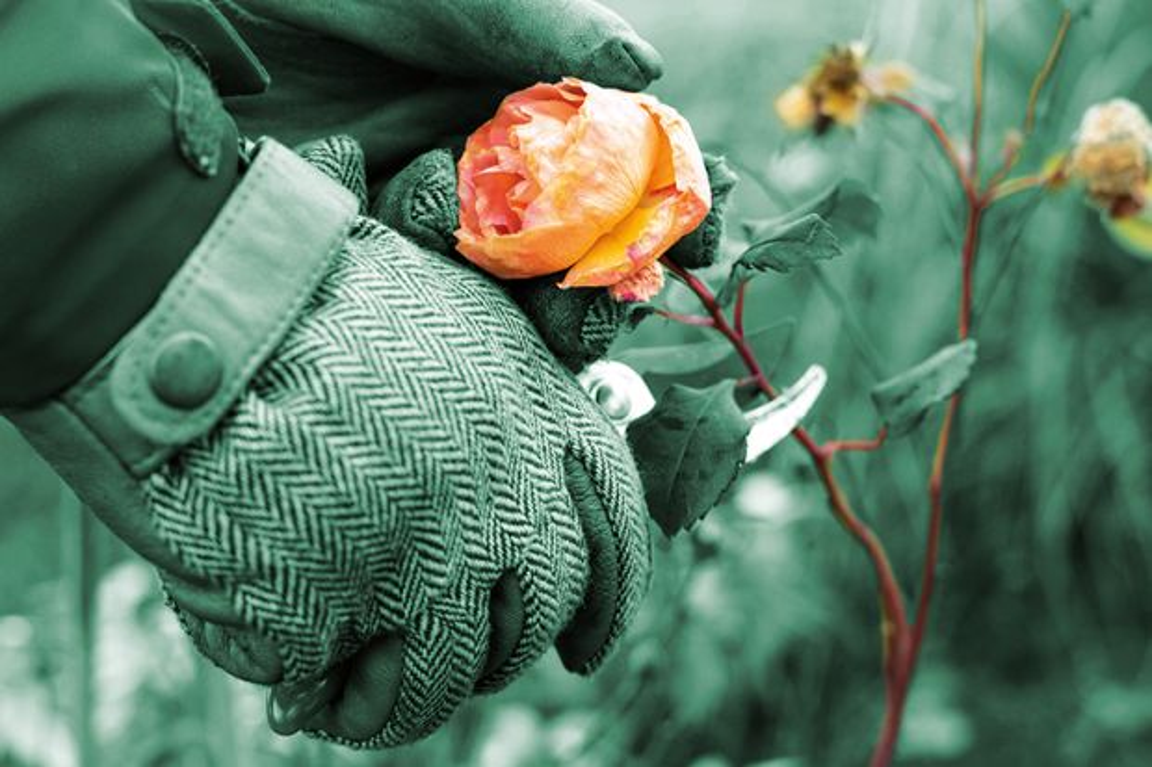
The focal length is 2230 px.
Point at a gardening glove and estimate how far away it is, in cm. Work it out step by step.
Position in the image: (353, 463)
Edge pixels: (164, 296), (588, 669)
Size in the image = sqrt((588 - 164)^2 + (669 - 296)^2) = 565 px
Physical size ≈ 13.4 cm
Depth = focal length * physical size / size in the image = 2230 * 13.4 / 565 = 52.9 cm
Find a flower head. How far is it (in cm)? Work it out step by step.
Position in the image: (580, 186)
Edge pixels: (461, 199), (705, 171)
Size in the image = sqrt((705 - 461)^2 + (199 - 171)^2) = 246 px
Physical size ≈ 6.2 cm
Depth = focal length * physical size / size in the image = 2230 * 6.2 / 246 = 56.2 cm
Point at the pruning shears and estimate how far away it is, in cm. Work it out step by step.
Position in the image: (760, 418)
Edge pixels: (584, 389), (807, 413)
Size in the image = sqrt((807 - 584)^2 + (413 - 389)^2) = 224 px
Physical size ≈ 6.4 cm
Depth = focal length * physical size / size in the image = 2230 * 6.4 / 224 = 63.7 cm
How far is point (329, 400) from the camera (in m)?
0.512
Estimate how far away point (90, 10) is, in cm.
52.9
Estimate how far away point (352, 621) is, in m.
0.531
